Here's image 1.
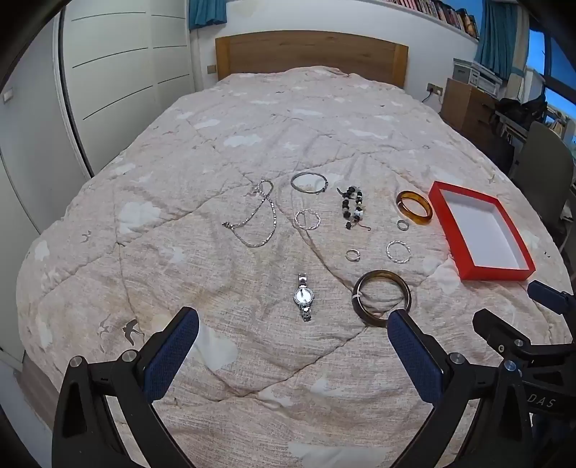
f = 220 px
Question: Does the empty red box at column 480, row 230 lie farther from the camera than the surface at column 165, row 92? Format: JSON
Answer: {"value": false}

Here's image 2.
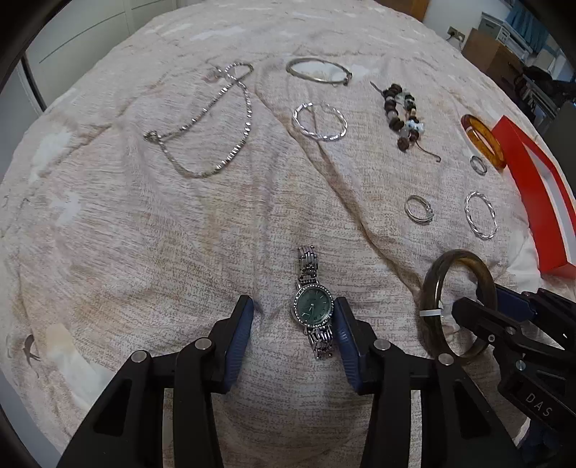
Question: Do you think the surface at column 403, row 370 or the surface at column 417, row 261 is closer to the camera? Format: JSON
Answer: {"value": "surface at column 403, row 370"}

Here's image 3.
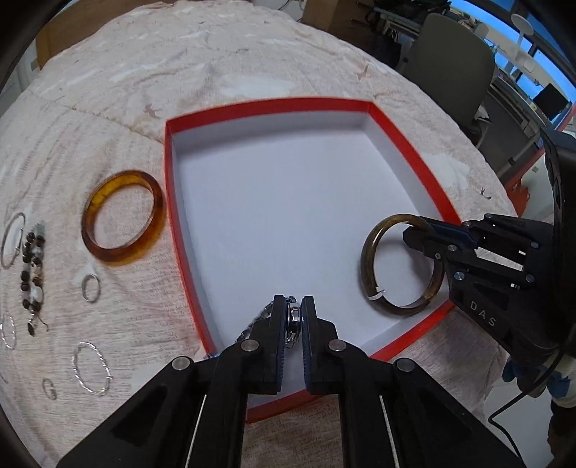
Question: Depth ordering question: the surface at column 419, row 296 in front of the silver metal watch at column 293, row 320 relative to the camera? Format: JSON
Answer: {"value": false}

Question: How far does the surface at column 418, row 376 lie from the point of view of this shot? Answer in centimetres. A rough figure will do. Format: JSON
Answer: {"value_cm": 5}

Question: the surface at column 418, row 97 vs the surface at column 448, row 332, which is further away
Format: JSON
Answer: {"value": "surface at column 418, row 97"}

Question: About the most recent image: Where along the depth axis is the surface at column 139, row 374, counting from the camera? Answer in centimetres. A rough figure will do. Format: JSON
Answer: {"value_cm": 9}

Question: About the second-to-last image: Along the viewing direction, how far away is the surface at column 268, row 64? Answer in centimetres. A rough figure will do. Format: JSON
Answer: {"value_cm": 16}

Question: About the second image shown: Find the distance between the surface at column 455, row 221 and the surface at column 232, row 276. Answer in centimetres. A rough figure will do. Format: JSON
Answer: {"value_cm": 14}

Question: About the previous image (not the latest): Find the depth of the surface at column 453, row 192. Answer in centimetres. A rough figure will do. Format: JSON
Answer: {"value_cm": 12}

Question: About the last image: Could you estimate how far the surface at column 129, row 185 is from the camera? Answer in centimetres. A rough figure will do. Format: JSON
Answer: {"value_cm": 14}

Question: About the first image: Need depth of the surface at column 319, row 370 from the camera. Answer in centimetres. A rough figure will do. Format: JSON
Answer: {"value_cm": 20}

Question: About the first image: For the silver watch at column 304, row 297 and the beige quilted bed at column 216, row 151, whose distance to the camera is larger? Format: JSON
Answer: {"value": "beige quilted bed"}

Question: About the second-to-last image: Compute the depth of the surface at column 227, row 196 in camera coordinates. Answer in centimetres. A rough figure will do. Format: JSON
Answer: {"value_cm": 11}

